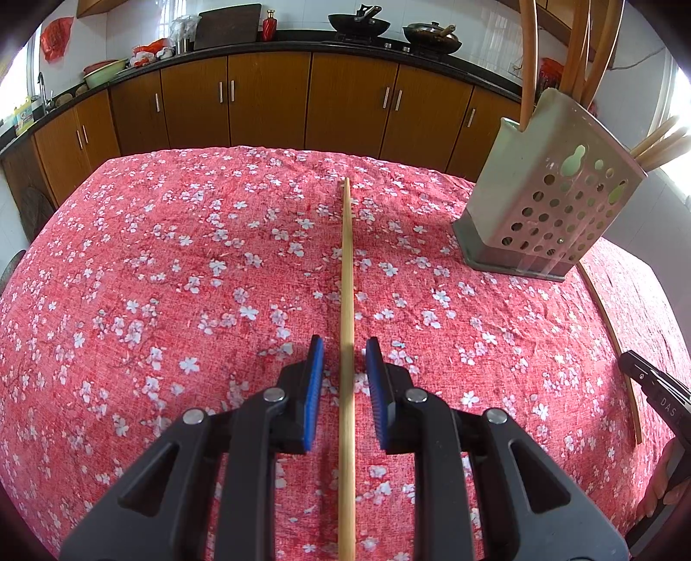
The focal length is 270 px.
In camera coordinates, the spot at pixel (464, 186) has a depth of 26.8 centimetres.
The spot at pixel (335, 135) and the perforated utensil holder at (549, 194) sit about 120.8 centimetres from each other.
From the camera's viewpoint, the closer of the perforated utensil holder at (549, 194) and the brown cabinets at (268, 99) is the perforated utensil holder.
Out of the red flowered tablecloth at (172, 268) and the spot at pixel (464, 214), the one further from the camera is the spot at pixel (464, 214).
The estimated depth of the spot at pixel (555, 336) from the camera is 15.3 centimetres.
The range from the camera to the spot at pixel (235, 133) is 107.7 centimetres.
